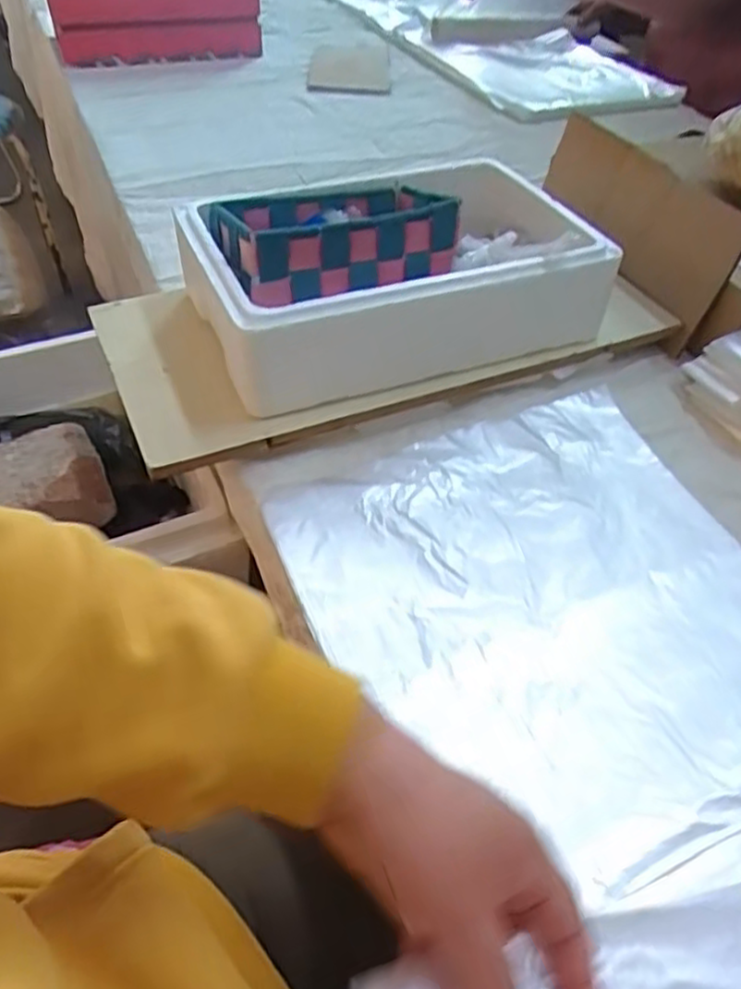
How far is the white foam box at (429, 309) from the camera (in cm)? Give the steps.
Edges: (199, 315), (602, 237)
Real span ≈ 35.5 cm
Span in the image = √((602 − 199)² + (315 − 237)²) = 410 px
Focal length ≈ 730 px
Depth = focal length × real span ÷ span in the image = 730 × 35.5 ÷ 410 = 63.2 cm
